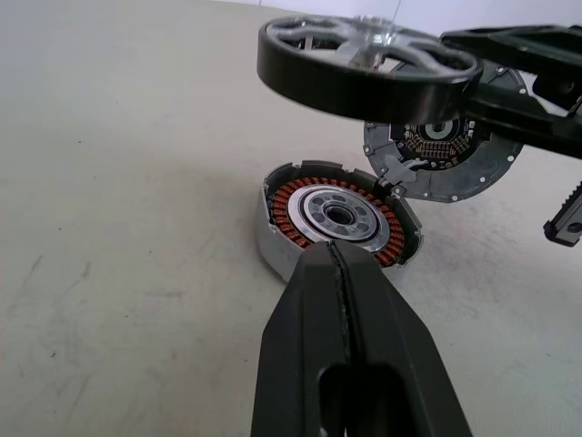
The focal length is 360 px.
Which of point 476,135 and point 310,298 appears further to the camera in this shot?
point 476,135

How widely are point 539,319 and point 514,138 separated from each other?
0.10 metres

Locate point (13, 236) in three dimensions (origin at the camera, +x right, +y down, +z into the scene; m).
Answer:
(-0.124, 0.007, 0.158)

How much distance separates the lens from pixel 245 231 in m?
0.19

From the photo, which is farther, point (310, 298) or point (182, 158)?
point (182, 158)

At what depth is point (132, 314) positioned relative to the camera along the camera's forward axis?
0.14 metres

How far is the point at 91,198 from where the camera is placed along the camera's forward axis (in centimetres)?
18.3

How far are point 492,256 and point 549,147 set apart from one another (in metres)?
0.09

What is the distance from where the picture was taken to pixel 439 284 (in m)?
0.19

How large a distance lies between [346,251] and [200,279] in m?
0.09

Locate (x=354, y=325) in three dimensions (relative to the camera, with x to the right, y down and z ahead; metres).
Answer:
(0.011, 0.019, 0.063)

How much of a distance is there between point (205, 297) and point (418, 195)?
12.1 centimetres

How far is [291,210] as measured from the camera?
0.577ft

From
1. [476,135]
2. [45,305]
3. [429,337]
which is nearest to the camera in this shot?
[429,337]

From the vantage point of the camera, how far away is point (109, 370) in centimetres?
12.2

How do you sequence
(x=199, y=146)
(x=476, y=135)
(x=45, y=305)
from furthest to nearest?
1. (x=199, y=146)
2. (x=476, y=135)
3. (x=45, y=305)

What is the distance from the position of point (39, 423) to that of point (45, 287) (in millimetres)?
53

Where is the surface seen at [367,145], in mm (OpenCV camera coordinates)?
(44, -43, 206)

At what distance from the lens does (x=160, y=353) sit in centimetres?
13.0

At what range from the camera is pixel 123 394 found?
118mm

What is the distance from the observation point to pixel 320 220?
0.580 feet

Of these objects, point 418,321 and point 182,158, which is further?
point 182,158

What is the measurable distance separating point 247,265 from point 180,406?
6.8 cm
